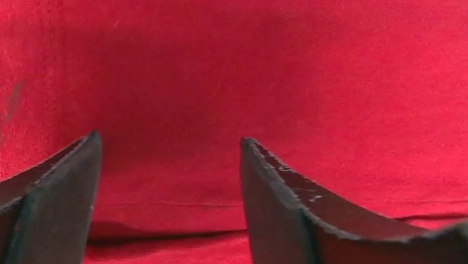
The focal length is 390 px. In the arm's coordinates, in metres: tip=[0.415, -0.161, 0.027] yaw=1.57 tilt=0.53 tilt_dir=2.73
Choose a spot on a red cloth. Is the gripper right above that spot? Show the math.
Red cloth: pixel (178, 53)
Going straight down, the gripper lands at: (164, 132)
Offset right in the picture ≈ 0.006 m
Offset up in the picture ≈ 0.033 m
Picture right, in the arm's axes = (cos(yaw), sin(yaw)) = (cos(1.57), sin(1.57)) = (0.001, 1.000)
Picture up, in the arm's axes = (-sin(yaw), cos(yaw)) = (-1.000, 0.001)
Move = offset right · picture right + offset up · picture up = 0.006 · (0.001, 1.000) + 0.033 · (-1.000, 0.001) = (-0.033, 0.006) m
New position = tip + move = (0.415, -0.161) + (-0.033, 0.006) = (0.382, -0.155) m
Distance to move = √((-0.033)² + 0.006²) = 0.034 m
Lined up (within 0.02 m)? 0.034 ≥ 0.02, so no
